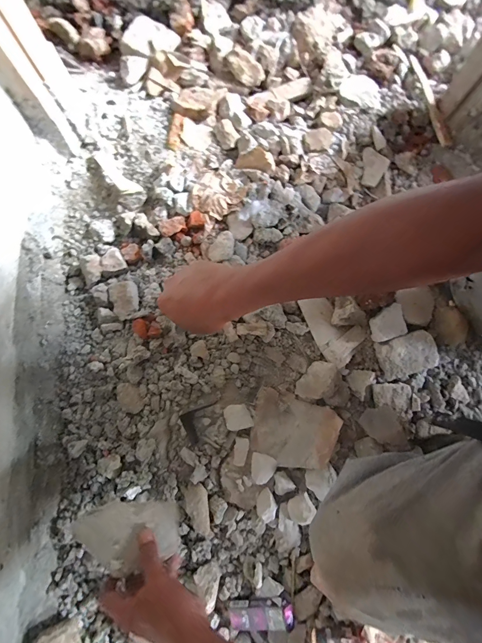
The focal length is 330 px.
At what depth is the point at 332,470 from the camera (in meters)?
0.599

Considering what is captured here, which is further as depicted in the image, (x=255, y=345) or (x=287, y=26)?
(x=287, y=26)

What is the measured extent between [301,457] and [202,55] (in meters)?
0.890

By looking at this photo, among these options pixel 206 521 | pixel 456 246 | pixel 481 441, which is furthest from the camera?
pixel 206 521

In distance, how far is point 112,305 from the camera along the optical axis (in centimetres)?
66.0

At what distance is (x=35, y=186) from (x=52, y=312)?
243 mm

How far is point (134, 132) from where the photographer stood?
738mm

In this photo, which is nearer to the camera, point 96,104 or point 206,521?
point 206,521

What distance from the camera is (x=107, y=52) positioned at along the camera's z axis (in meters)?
0.810

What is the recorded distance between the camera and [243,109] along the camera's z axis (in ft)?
2.436

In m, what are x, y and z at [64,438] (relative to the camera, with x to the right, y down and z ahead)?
(-0.320, 0.214, 0.601)

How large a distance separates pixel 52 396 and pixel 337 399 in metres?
0.530

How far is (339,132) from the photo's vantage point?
2.410ft

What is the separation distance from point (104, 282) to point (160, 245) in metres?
0.136

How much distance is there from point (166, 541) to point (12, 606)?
0.257m

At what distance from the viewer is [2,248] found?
0.526 m

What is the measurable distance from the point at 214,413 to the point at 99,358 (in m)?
0.243

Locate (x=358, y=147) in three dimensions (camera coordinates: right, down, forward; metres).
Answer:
(0.259, -0.382, 0.730)

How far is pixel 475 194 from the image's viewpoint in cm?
23.8

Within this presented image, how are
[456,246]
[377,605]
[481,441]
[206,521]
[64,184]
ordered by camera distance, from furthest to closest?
[64,184] > [206,521] > [481,441] > [377,605] > [456,246]

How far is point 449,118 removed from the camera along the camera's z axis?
70.3cm

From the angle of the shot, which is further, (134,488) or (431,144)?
(431,144)

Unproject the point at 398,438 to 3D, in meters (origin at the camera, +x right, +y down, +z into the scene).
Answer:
(0.285, 0.212, 0.599)
